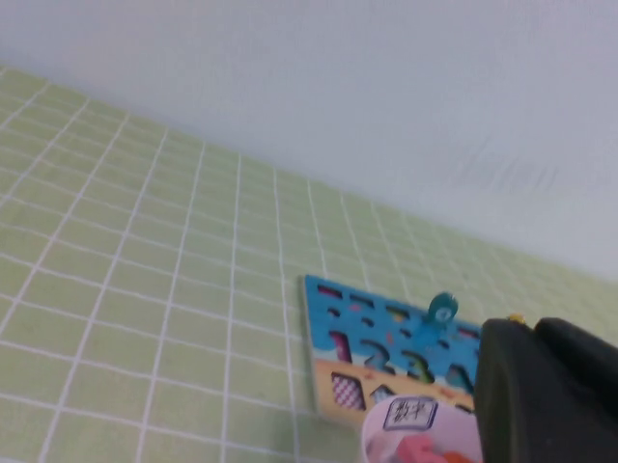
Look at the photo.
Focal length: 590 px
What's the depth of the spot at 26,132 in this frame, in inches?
roughly 23.3 inches
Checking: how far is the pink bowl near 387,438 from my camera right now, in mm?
roughly 385 millimetres
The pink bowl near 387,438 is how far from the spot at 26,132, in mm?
roughly 458 millimetres
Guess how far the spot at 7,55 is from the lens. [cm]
roughly 70.8 centimetres
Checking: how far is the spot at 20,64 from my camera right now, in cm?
roughly 71.5 centimetres
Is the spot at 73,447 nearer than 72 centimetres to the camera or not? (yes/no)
yes
